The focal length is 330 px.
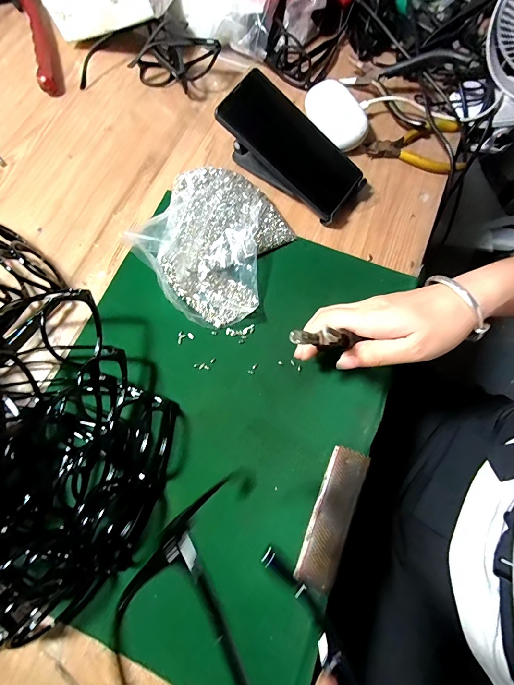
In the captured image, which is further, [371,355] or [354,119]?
[354,119]

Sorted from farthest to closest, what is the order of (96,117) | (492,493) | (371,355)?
(96,117), (492,493), (371,355)

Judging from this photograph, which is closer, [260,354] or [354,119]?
[260,354]

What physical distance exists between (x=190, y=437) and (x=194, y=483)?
0.042 meters

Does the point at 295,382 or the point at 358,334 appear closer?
the point at 358,334

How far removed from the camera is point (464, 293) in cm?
22.5

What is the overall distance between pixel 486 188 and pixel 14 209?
0.967 metres

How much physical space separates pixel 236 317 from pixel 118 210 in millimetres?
200

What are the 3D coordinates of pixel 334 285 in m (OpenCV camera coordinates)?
(0.085, -0.062, 0.363)

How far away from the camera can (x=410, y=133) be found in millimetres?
408

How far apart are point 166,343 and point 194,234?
12.3 cm

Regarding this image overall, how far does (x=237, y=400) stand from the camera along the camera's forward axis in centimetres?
32.7

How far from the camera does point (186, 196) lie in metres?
0.354

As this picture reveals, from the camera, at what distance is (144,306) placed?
13.99 inches

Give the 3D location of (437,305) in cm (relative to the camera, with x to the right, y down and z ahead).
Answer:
(12.4, -2.5, 22.6)

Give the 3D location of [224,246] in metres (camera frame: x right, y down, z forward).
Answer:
(-0.035, -0.102, 0.350)

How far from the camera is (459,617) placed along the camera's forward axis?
308mm

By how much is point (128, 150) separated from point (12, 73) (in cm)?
21.2

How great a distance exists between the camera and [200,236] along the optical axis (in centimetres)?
35.5

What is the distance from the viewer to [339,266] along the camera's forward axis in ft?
1.207

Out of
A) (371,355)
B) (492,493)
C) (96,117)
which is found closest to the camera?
(371,355)

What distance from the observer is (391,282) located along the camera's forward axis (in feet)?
1.179

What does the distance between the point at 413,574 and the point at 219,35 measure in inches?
27.70
